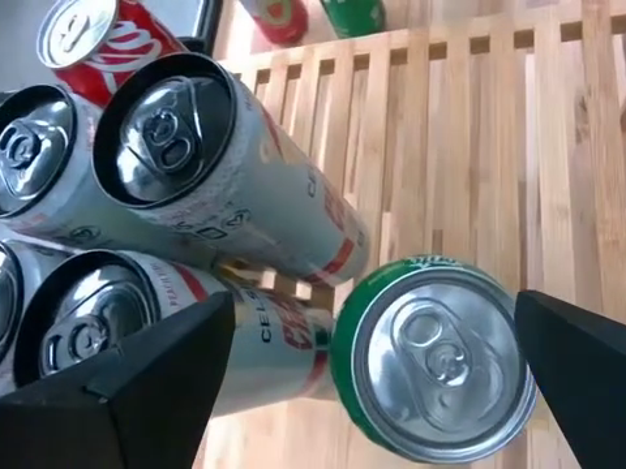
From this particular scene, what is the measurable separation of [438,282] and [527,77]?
19.6 cm

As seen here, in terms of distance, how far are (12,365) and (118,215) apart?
0.182 feet

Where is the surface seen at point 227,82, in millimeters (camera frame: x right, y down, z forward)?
(-25, -44, 124)

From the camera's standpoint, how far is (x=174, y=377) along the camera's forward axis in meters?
0.077

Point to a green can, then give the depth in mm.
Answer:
(434, 365), 117 mm

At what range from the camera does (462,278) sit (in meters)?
0.121

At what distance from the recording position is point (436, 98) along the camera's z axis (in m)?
0.272

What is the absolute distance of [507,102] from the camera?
0.252 m

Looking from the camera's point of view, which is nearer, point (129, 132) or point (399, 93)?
point (129, 132)

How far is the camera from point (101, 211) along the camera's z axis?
0.151m

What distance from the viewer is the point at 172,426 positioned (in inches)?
3.03

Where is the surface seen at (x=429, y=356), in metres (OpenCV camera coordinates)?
(0.033, 0.035, 0.118)

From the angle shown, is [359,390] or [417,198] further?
[417,198]

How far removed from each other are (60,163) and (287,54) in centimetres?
22.9

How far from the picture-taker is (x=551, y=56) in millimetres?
247

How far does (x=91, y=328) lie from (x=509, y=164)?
22.4 centimetres

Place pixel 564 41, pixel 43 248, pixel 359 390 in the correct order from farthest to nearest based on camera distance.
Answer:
pixel 564 41 → pixel 43 248 → pixel 359 390

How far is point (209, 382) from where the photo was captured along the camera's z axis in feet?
0.302
